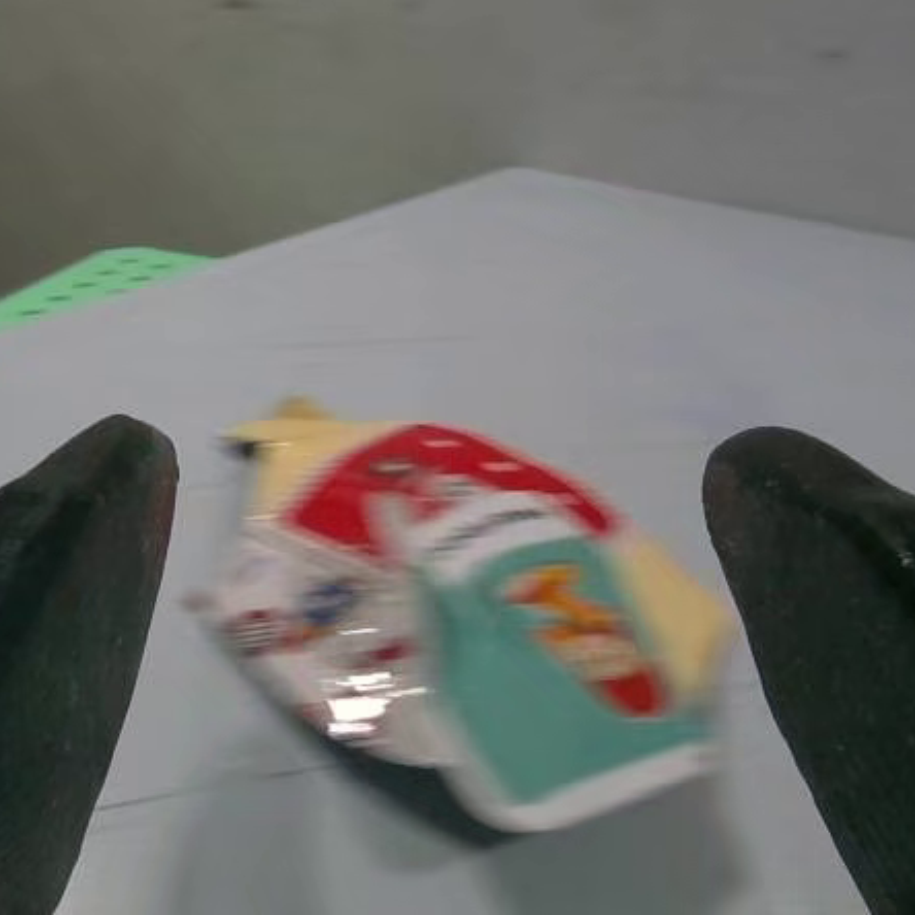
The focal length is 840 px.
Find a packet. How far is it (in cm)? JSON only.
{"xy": [458, 615], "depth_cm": 19.0}
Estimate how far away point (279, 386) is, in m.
0.344
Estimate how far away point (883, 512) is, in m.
0.073
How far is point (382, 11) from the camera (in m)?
0.819
